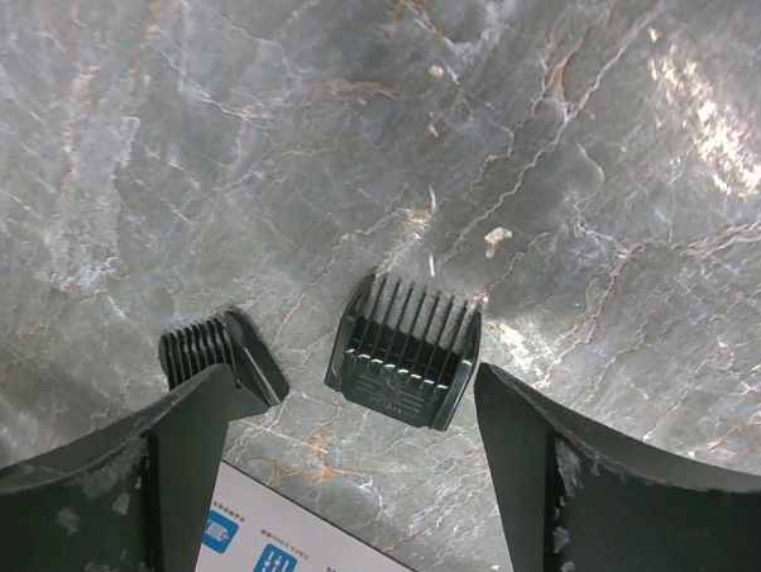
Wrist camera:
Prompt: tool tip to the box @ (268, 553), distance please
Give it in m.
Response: The gap is 0.116 metres.

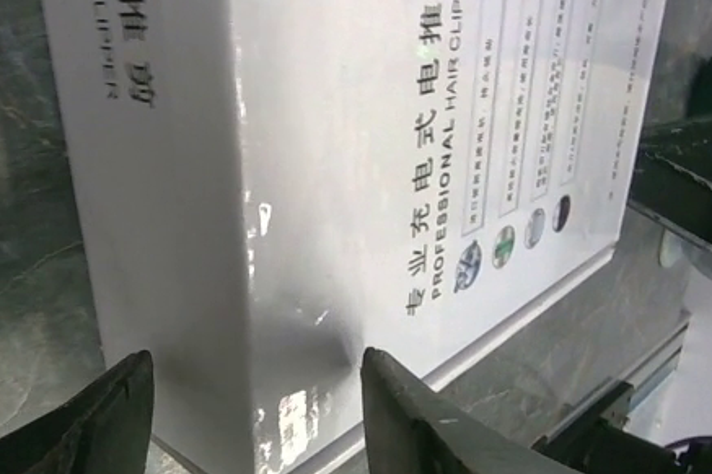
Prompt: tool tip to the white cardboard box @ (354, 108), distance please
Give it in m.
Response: The gap is 0.061 metres.

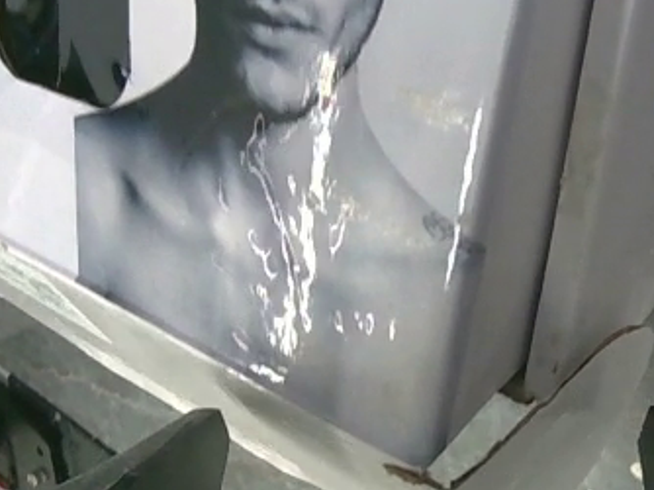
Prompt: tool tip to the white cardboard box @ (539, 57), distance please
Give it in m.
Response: The gap is 0.076 metres.

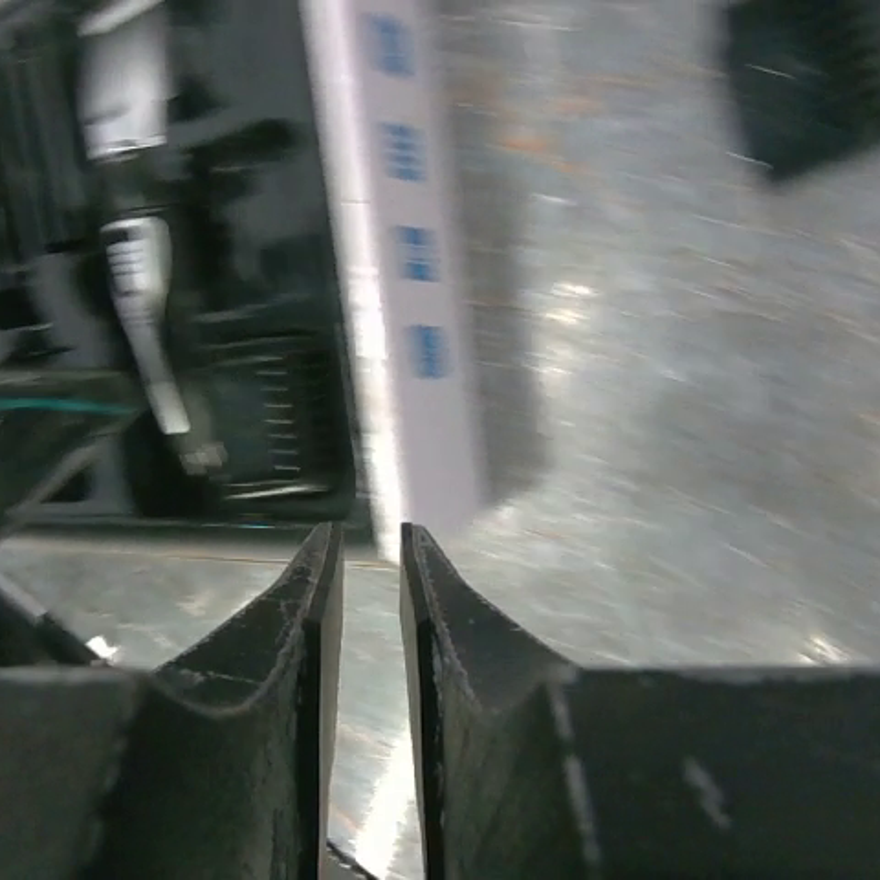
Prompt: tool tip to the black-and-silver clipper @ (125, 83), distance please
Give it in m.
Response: The gap is 0.191 metres.

